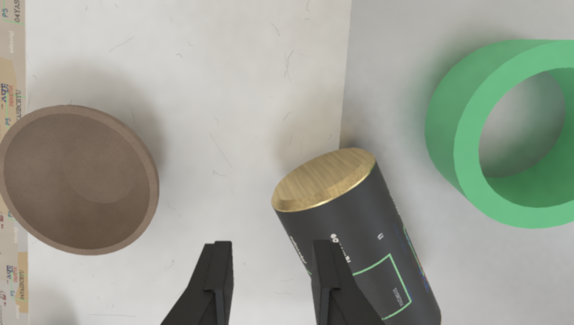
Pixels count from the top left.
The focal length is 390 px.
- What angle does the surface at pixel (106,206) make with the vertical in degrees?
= 55
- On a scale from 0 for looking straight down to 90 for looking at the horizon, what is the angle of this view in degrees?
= 18
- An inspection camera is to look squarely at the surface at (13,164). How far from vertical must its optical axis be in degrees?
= 74
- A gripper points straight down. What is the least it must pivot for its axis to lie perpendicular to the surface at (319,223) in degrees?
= 15
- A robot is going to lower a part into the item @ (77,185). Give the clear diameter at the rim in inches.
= 3
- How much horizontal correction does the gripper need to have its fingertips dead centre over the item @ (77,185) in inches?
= 5
